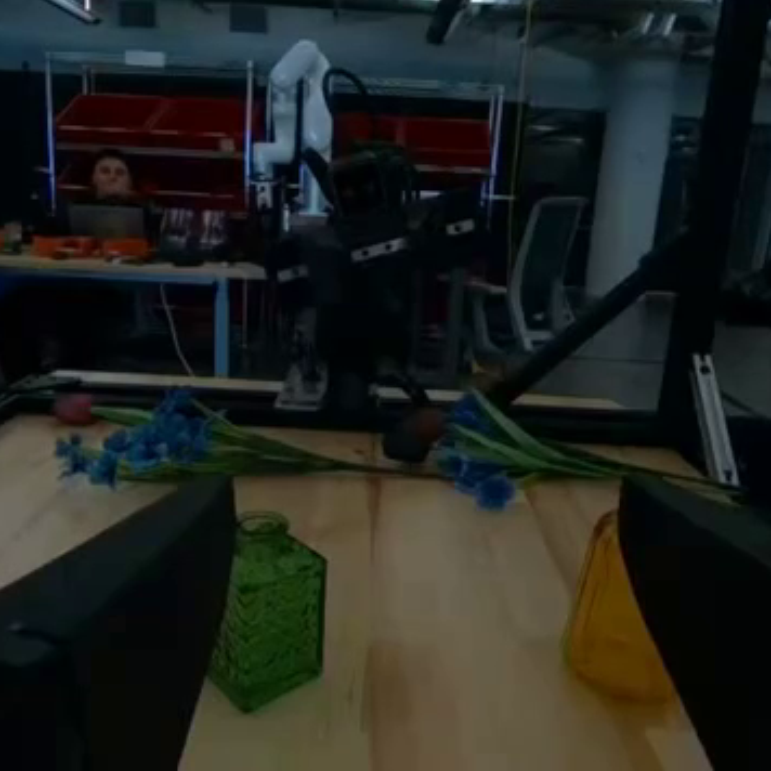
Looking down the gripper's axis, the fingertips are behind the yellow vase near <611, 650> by 21 centimetres.
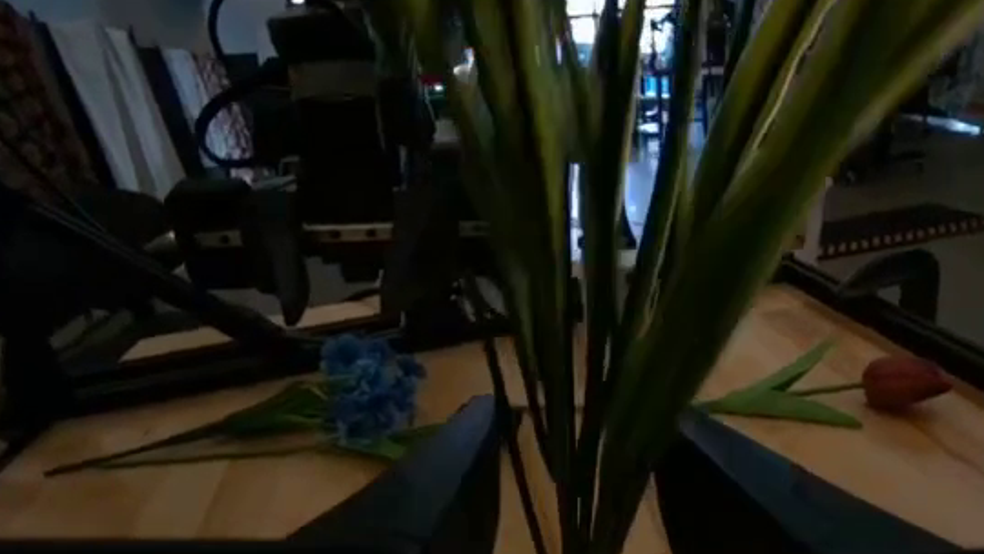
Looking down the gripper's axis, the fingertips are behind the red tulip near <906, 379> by 25 centimetres.
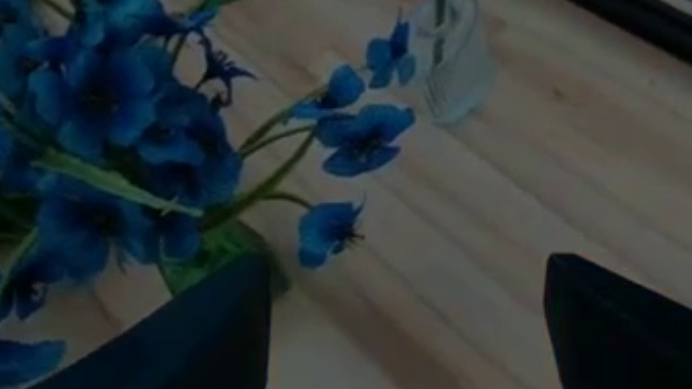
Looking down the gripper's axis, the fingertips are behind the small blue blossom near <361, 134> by 15 centimetres.
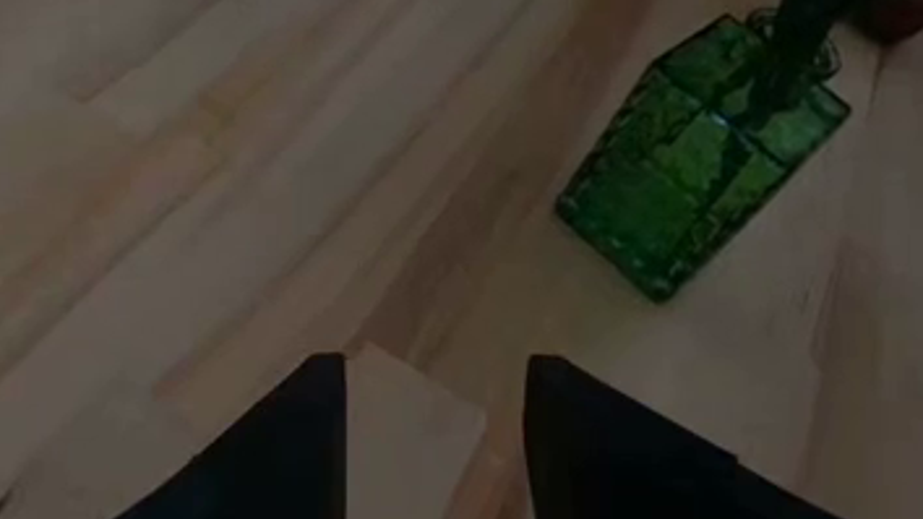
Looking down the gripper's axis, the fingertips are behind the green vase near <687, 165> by 16 centimetres.
